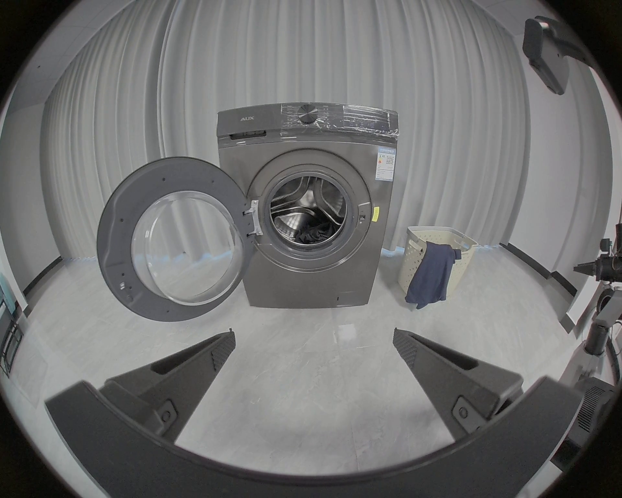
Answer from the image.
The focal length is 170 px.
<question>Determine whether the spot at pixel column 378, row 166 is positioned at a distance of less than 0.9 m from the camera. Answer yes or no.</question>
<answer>Yes</answer>
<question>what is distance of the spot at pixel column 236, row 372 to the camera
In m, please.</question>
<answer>About 0.512 m</answer>
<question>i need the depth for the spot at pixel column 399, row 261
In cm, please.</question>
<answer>About 118.5 cm</answer>
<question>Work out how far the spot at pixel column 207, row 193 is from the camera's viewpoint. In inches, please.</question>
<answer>About 15.5 in</answer>
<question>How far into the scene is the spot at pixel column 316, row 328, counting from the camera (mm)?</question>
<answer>About 707 mm</answer>
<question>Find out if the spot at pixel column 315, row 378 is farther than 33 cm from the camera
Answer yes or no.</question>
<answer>Yes</answer>
